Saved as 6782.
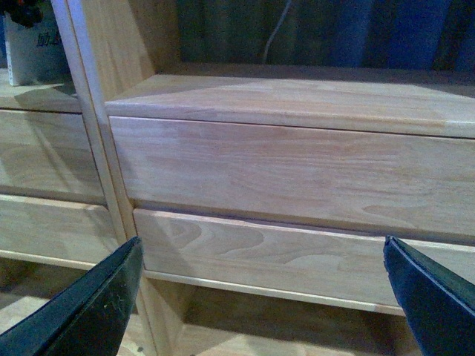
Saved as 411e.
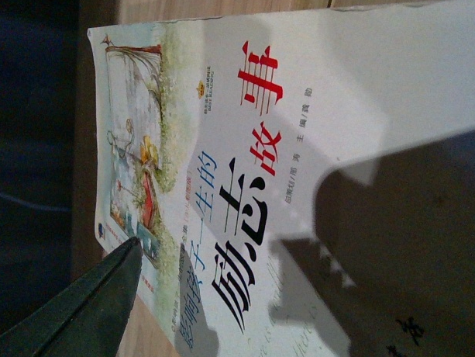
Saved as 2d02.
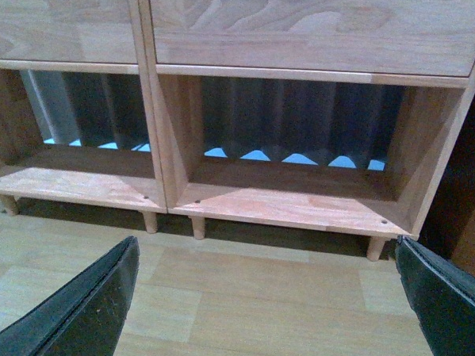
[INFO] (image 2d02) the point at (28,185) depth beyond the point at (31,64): 274 millimetres
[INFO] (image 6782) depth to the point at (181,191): 428 millimetres
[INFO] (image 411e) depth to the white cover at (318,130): 73 millimetres
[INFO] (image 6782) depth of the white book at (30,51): 456 millimetres
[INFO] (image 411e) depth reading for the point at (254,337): 97 millimetres
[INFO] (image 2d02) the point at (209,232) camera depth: 858 millimetres
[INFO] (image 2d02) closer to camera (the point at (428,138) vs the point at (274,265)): the point at (428,138)
